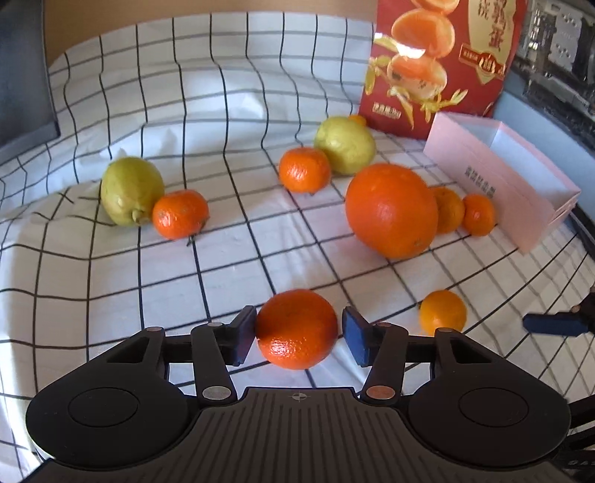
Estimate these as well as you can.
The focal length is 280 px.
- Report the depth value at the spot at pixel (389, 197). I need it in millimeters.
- 172mm
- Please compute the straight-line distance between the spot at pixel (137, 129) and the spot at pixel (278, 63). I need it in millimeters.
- 205mm
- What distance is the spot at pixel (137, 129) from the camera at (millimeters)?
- 247mm
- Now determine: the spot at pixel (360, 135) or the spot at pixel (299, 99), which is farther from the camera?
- the spot at pixel (299, 99)
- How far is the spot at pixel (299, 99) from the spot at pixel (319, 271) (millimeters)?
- 231mm
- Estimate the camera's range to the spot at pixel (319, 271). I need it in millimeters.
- 204mm
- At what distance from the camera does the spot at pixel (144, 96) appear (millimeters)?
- 244mm
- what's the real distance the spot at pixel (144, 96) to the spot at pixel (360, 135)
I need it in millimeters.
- 241mm
